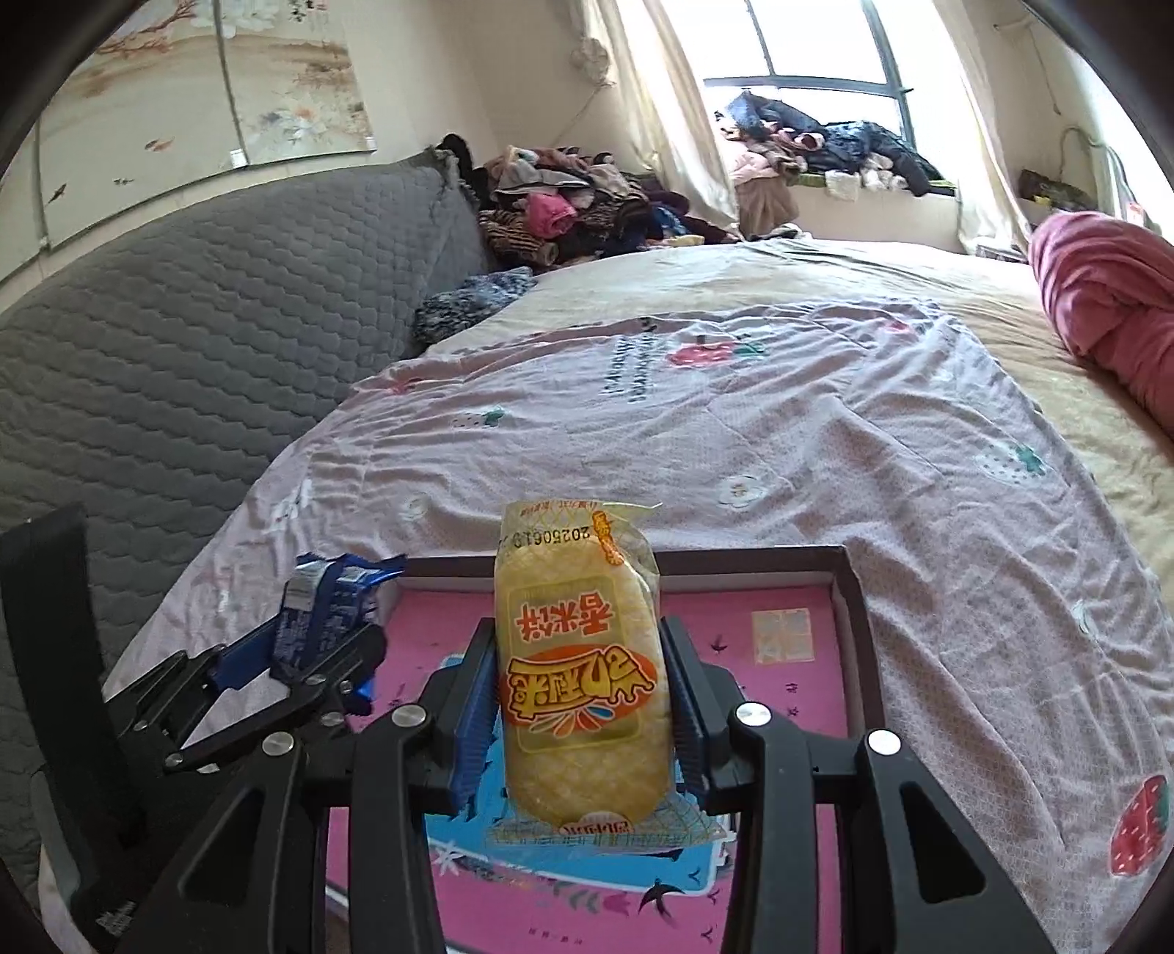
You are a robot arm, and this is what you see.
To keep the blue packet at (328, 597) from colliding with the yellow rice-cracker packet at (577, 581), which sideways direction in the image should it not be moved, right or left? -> right
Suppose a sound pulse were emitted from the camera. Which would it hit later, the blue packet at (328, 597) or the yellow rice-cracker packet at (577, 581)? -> the blue packet
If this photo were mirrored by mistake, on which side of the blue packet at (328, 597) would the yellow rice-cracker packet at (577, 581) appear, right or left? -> left
